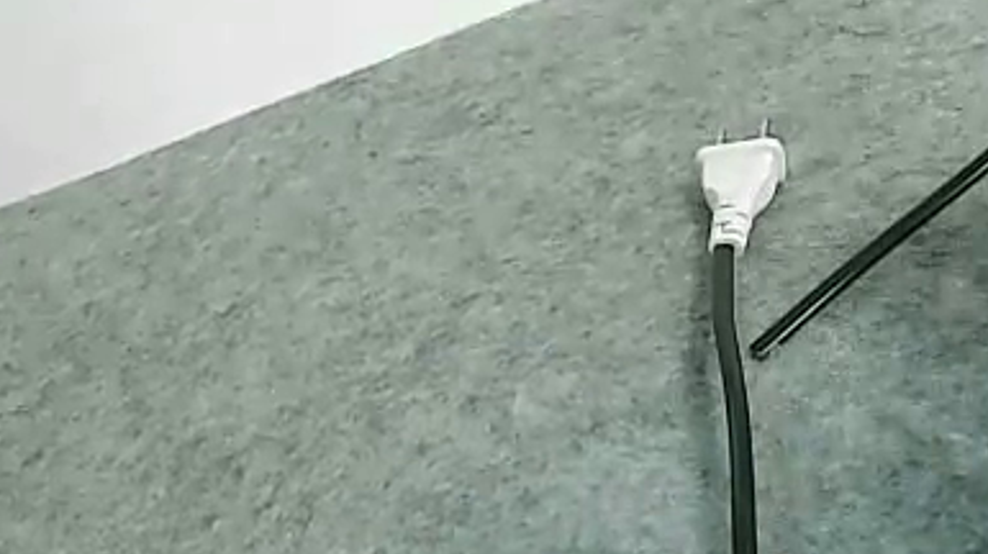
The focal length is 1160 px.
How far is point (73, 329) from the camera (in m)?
0.37
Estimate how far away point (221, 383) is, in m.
0.33
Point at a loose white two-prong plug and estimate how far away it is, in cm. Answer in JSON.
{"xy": [737, 183], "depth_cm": 30.7}
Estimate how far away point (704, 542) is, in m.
0.24
